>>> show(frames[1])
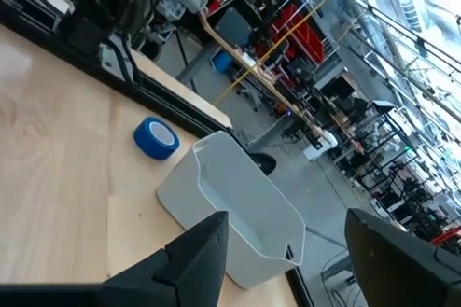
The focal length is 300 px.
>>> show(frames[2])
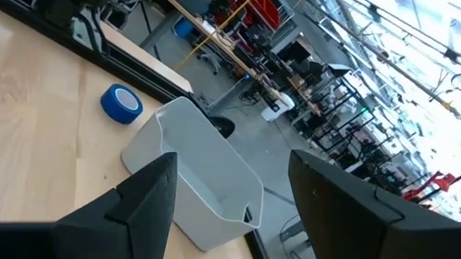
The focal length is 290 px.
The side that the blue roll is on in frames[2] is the left.
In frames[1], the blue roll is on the left.
